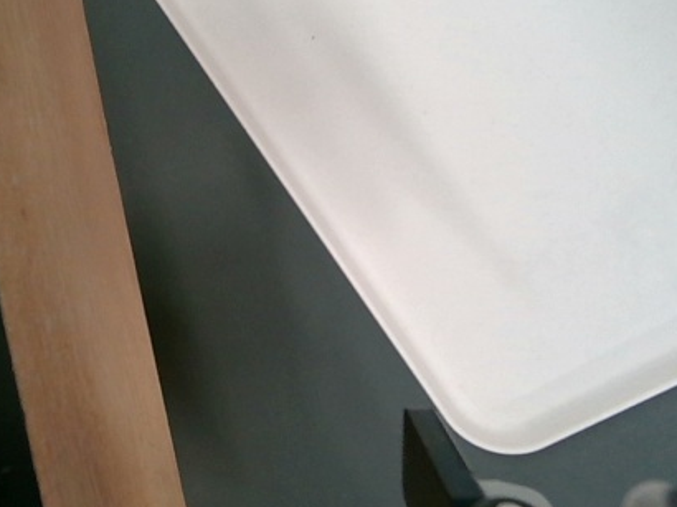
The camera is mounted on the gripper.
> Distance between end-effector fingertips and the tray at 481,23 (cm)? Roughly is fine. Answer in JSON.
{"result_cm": 26}
